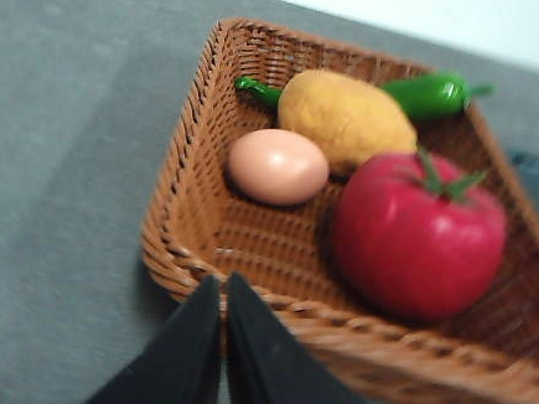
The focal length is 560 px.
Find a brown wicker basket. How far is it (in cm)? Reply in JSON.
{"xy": [529, 346], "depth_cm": 25.1}
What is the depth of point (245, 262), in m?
0.290
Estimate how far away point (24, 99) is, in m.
0.376
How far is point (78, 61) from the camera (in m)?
0.440
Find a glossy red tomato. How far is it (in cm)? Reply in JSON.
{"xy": [419, 248], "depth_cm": 24.4}
